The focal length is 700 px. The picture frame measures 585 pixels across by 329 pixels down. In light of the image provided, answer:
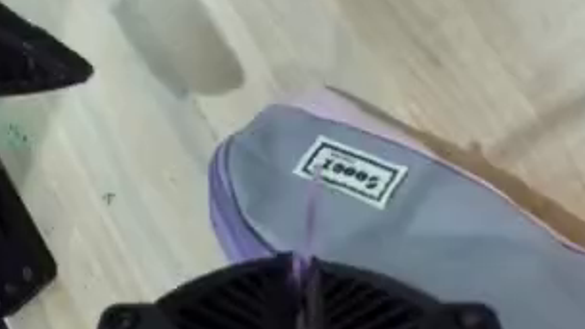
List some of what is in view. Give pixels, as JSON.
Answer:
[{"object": "small white label", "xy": [355, 172]}]

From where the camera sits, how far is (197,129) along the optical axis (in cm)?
36.8

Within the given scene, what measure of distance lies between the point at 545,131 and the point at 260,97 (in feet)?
0.441

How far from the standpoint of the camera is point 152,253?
1.292ft

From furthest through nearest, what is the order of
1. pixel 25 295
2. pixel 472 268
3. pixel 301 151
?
pixel 25 295, pixel 301 151, pixel 472 268

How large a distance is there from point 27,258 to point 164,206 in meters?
0.111

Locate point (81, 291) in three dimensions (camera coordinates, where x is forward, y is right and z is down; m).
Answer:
(0.427, -0.129, 0.078)

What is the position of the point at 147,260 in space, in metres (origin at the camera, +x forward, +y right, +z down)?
(0.397, -0.083, 0.055)

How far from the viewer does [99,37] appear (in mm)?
394

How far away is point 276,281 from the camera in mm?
179

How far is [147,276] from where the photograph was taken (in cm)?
39.9

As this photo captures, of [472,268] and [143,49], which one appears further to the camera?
[143,49]

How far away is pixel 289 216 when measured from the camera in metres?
0.221

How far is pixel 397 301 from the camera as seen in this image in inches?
6.54

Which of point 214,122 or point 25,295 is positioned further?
point 25,295

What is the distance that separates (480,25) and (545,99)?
0.130 feet

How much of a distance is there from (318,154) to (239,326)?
0.331 ft

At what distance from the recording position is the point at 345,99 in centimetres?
32.2
